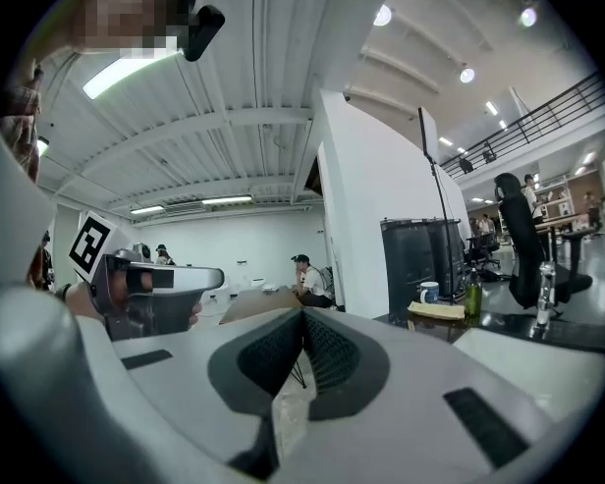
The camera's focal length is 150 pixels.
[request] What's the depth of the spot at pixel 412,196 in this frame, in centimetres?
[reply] Approximately 203.4 cm.
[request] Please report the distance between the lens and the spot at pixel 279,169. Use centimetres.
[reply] Approximately 291.5 cm.
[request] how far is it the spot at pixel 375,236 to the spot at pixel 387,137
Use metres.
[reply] The distance is about 2.487 m.
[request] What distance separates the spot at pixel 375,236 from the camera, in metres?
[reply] I'd estimate 0.937 m.
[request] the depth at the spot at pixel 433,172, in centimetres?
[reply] Around 82.2 cm.
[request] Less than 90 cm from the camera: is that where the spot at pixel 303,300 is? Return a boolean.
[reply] False
